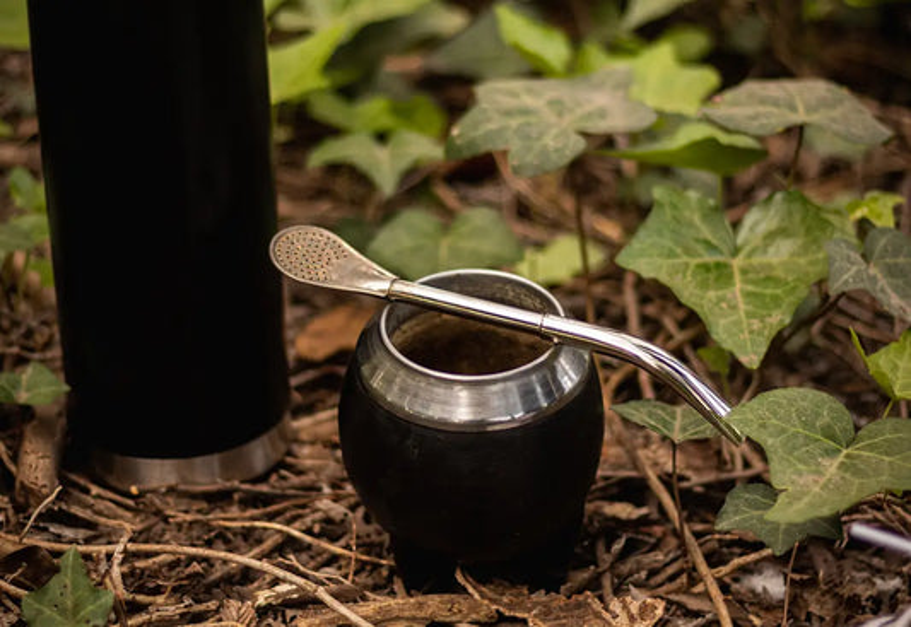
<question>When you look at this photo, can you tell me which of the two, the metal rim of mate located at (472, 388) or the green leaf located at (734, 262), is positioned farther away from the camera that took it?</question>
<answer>the green leaf</answer>
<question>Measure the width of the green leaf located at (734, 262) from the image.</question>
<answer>about 3 in</answer>
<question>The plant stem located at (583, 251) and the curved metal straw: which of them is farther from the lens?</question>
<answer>the plant stem</answer>
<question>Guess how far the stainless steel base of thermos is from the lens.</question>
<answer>about 22 in</answer>
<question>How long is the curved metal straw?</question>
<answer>about 6 in</answer>
